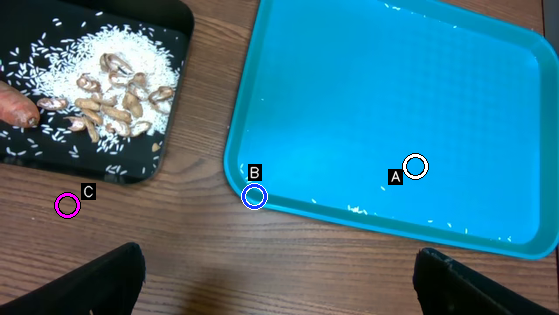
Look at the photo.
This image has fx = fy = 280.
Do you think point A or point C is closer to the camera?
point C
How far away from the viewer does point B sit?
289 mm
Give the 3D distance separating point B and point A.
196 mm
